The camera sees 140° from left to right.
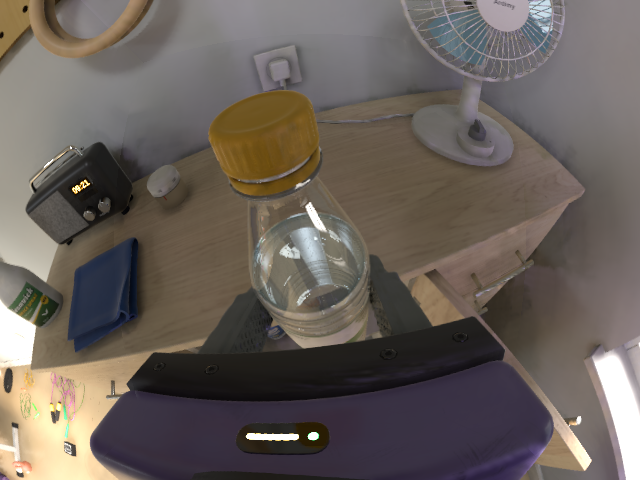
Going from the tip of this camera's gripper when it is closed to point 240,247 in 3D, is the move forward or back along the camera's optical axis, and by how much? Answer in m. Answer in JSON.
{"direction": "forward", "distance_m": 0.157}

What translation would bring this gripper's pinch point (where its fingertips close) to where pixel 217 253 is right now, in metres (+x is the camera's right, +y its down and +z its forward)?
(-0.140, -0.009, 0.157)

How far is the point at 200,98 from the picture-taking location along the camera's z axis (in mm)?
442

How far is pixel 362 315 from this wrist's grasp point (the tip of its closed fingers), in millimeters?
49

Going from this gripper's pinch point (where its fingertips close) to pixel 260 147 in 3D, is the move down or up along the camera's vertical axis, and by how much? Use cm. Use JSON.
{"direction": "up", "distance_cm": 5.0}

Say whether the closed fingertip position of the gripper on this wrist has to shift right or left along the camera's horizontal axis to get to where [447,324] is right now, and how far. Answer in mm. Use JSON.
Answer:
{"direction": "right", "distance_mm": 38}

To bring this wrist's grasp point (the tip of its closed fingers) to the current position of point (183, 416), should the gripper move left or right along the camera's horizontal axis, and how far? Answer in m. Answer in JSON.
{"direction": "left", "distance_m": 0.032}

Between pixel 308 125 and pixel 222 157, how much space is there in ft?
0.080

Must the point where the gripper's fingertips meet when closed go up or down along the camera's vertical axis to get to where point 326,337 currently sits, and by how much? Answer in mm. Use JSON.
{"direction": "down", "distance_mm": 24}

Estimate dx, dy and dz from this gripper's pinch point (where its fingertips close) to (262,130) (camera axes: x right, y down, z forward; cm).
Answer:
(-1.4, -5.4, -12.6)

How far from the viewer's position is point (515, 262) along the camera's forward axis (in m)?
0.499

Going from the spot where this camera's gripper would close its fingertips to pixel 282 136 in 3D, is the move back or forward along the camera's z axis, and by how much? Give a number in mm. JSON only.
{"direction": "back", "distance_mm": 124}

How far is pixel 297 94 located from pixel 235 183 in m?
0.032

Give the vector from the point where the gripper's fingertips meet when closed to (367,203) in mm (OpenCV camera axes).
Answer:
(65, -78, 171)

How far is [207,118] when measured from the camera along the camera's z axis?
0.481 metres

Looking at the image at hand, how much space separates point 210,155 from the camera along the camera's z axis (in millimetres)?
497

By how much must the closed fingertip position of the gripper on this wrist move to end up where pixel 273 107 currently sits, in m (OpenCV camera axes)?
(-0.013, -0.064, -0.118)

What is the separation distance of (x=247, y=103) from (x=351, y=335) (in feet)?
0.443

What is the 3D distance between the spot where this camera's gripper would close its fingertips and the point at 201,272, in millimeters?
214

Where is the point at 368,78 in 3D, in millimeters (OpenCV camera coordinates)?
(110, -367, 511)
